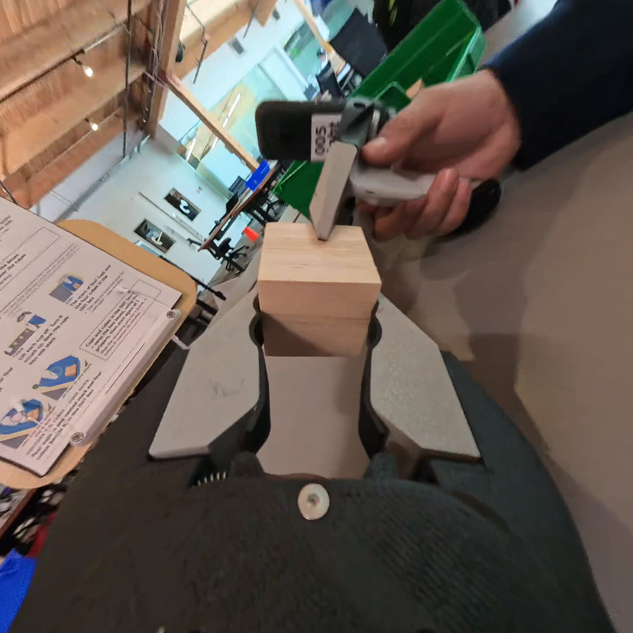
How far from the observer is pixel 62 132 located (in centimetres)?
403.0

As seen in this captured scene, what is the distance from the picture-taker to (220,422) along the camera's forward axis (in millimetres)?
68

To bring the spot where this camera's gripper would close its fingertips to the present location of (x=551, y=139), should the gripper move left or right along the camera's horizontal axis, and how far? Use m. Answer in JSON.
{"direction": "right", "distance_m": 0.172}

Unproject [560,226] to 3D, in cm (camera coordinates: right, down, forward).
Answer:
(15.4, -5.7, 16.7)

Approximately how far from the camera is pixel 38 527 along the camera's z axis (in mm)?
3029

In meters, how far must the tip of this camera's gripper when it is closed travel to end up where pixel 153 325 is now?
0.361

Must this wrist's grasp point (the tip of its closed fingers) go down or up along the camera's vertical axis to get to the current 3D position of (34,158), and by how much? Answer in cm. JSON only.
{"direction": "up", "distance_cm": 260.2}

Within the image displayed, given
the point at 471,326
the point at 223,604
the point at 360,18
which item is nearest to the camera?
the point at 223,604

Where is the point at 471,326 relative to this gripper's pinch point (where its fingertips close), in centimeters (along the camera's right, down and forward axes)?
(10.1, 2.1, 1.9)

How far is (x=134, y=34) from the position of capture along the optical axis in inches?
167.56

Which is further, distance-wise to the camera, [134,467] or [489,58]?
[489,58]

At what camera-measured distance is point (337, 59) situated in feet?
12.863

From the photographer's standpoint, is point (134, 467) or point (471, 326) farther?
point (471, 326)

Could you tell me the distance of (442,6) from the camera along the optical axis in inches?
13.63

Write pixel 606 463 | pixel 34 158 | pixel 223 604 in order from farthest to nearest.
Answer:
pixel 34 158, pixel 606 463, pixel 223 604

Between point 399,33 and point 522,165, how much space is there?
4.390ft

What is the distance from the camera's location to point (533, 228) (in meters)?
0.180

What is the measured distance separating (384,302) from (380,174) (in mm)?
91

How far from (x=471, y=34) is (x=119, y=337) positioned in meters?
0.645

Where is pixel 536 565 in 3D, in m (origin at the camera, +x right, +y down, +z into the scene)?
(0.038, 0.042, 0.045)

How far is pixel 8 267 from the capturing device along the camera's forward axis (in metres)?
0.377

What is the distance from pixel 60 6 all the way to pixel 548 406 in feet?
18.374

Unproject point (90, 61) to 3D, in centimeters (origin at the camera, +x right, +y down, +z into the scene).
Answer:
(-337.0, -381.3, 396.6)

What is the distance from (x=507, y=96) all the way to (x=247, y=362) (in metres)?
0.245

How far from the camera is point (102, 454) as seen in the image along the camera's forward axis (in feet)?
0.199

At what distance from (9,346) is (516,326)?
561mm

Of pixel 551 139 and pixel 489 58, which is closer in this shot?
pixel 551 139
